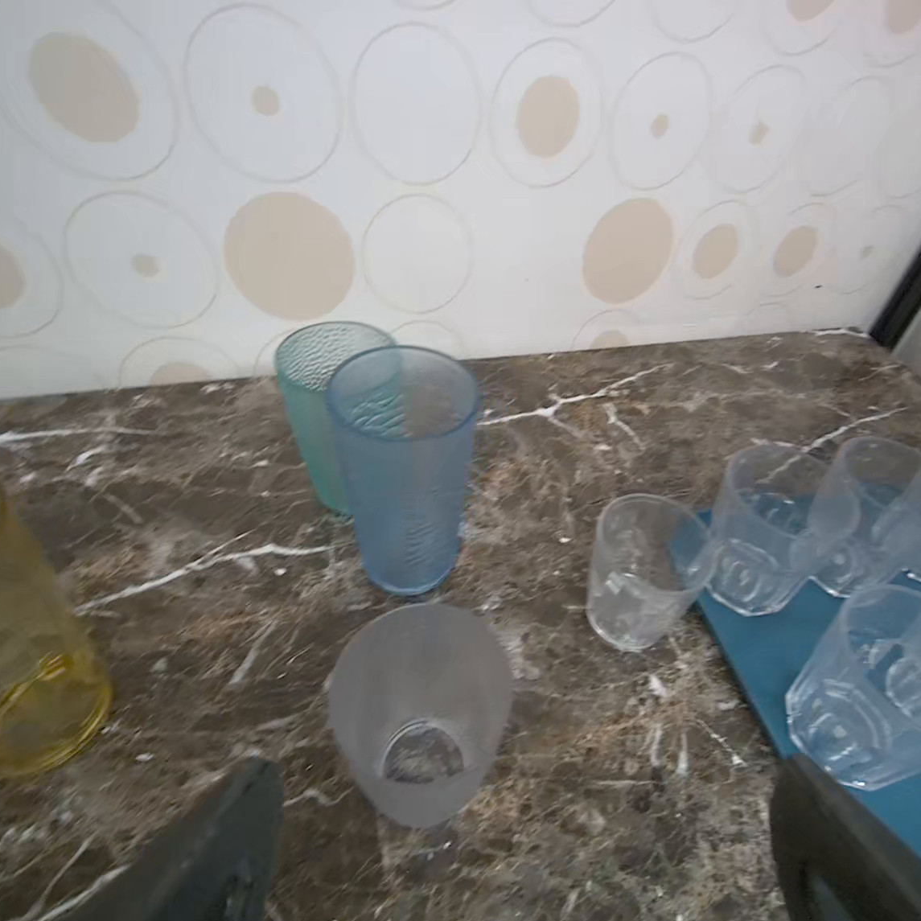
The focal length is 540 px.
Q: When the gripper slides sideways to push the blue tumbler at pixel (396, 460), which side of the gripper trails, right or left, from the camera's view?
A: Right
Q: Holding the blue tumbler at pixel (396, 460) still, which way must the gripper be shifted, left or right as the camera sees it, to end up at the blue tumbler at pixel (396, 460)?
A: Left
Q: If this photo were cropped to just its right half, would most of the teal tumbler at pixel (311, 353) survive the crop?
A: No
